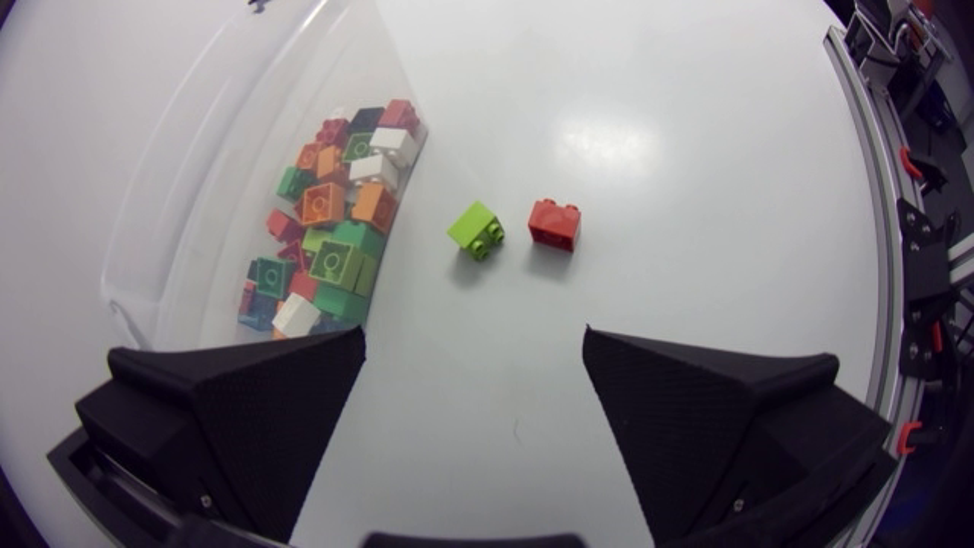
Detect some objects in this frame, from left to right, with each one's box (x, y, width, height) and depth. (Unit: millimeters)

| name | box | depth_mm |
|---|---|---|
| lime green toy brick | [256, 257, 41, 43] | 169 |
| red toy brick | [266, 209, 38, 35] | 170 |
| white toy brick | [272, 294, 48, 44] | 192 |
| lime green toy brick | [277, 166, 38, 36] | 170 |
| red toy brick | [288, 272, 30, 29] | 193 |
| orange toy brick | [295, 142, 28, 30] | 174 |
| orange toy brick | [301, 183, 44, 44] | 199 |
| lime green toy brick | [309, 239, 56, 52] | 224 |
| lime green toy brick | [314, 283, 54, 40] | 239 |
| orange toy brick | [315, 146, 34, 41] | 197 |
| red toy brick | [317, 119, 32, 30] | 191 |
| lime green toy brick | [330, 221, 55, 38] | 247 |
| white toy brick | [349, 154, 50, 38] | 250 |
| orange toy brick | [352, 183, 45, 51] | 257 |
| lime green toy brick | [353, 256, 24, 41] | 261 |
| white toy brick | [370, 128, 49, 41] | 270 |
| red toy brick | [377, 99, 43, 38] | 261 |
| lime green toy brick | [447, 201, 57, 59] | 233 |
| orange toy brick | [528, 199, 52, 54] | 220 |

